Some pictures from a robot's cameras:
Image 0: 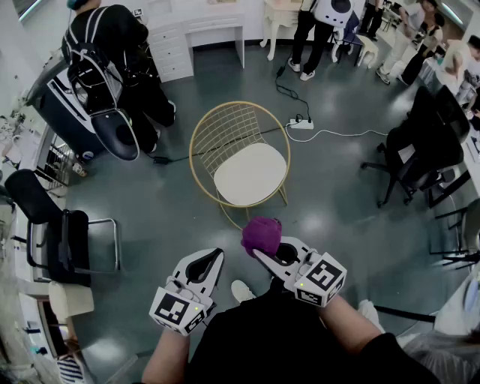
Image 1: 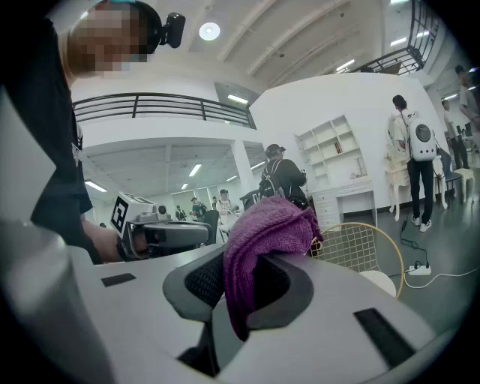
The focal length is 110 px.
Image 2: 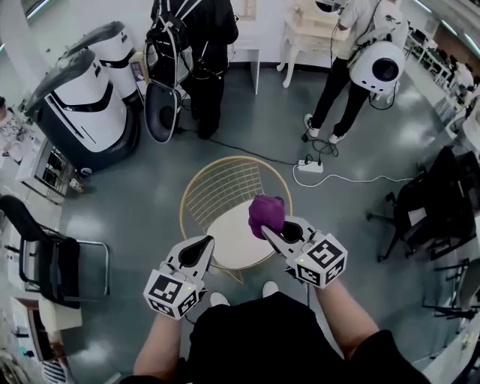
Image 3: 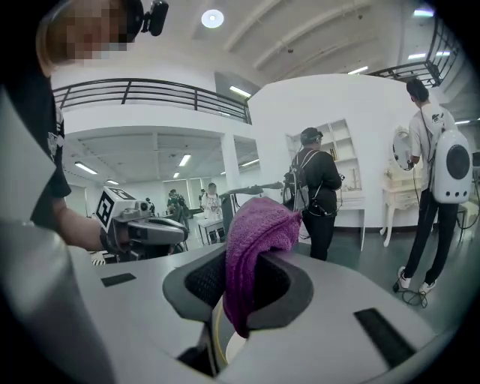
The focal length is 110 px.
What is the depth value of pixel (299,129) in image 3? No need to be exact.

About 6 feet.

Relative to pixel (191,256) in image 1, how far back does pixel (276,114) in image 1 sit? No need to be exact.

About 8 feet.

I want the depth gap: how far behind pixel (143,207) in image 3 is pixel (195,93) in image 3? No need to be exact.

About 6 feet.

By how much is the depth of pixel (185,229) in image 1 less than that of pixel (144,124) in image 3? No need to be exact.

4 feet.

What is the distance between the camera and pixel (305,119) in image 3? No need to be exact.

About 6 feet.

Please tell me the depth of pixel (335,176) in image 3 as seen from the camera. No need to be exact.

About 3 feet.

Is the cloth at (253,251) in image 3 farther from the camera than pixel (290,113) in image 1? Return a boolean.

False

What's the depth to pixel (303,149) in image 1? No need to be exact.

About 7 feet.

